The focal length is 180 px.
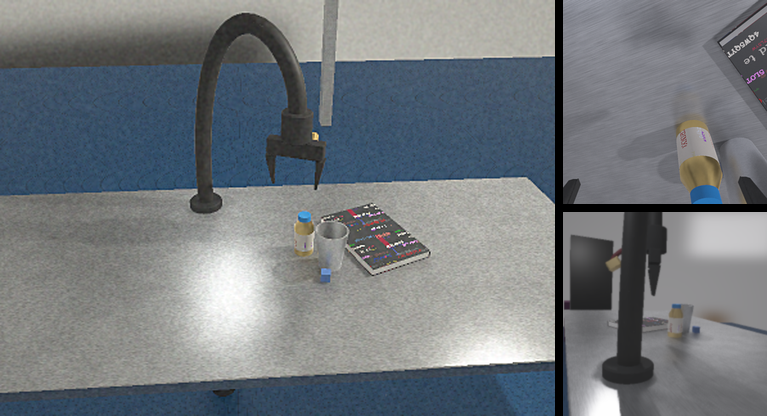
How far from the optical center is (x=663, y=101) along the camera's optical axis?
0.240m

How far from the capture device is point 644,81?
224mm

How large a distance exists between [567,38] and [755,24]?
0.188 m

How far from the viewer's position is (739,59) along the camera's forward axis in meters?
0.192

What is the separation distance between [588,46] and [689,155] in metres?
0.165

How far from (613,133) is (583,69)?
0.104m

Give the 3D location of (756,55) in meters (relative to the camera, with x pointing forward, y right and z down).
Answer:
(0.190, 0.092, -0.046)

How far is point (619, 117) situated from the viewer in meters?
0.254

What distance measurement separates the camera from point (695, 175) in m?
0.193

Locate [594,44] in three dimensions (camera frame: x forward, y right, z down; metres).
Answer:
(0.198, -0.076, -0.062)

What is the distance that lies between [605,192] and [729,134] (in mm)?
257

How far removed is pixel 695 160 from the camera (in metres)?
0.202

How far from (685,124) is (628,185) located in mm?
178

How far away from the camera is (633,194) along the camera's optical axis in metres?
0.358

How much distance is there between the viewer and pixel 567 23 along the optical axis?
7.31 inches

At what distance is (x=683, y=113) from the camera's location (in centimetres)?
25.2

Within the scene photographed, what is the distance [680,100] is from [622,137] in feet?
0.343

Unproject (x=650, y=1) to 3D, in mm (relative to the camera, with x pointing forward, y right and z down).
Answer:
(177, -14, -96)
